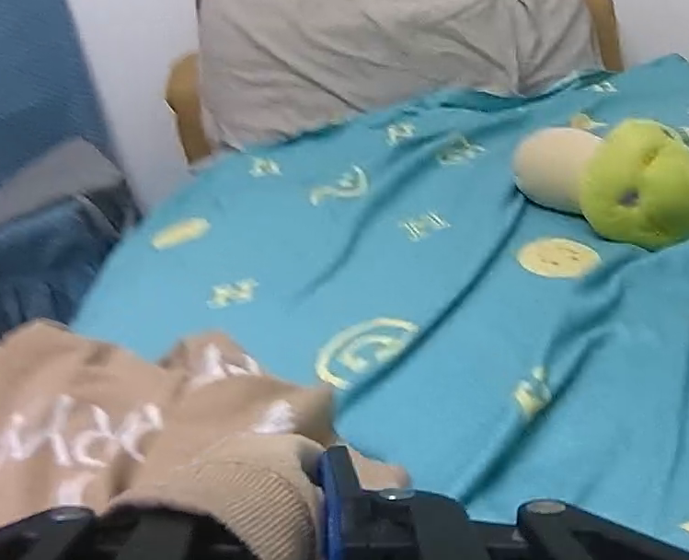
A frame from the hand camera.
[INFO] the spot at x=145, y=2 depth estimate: 127.2 cm
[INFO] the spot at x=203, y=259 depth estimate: 72.5 cm
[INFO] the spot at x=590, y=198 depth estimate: 54.9 cm
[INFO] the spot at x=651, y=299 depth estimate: 45.6 cm
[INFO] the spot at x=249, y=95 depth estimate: 111.2 cm
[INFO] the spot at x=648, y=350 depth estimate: 40.0 cm
